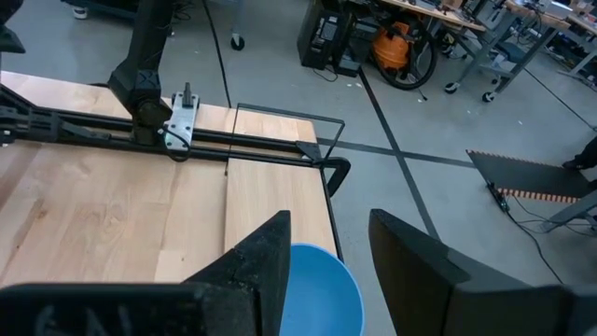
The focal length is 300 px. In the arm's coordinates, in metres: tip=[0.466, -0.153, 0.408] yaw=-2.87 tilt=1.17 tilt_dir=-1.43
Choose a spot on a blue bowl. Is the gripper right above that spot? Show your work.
Blue bowl: pixel (322, 280)
Going straight down, the gripper lands: below the picture
Gap right in the picture ≈ 0.107 m
Gap up in the picture ≈ 0.123 m
Picture right, in the arm's axes = (cos(yaw), sin(yaw)) = (cos(-2.87), sin(-2.87)) = (-0.963, -0.268)
Picture up, in the arm's axes = (-sin(yaw), cos(yaw)) = (0.268, -0.963)
Move = gap right × picture right + gap up × picture up = 0.107 × (-0.963, -0.268) + 0.123 × (0.268, -0.963) = (-0.070, -0.147) m
Goal = tip + move = (0.466, -0.153) + (-0.070, -0.147) = (0.396, -0.300) m
Length of the move = √((-0.070)² + (-0.147)²) = 0.163 m
Lined up (within 0.02 m)? 0.163 ≥ 0.02, so no
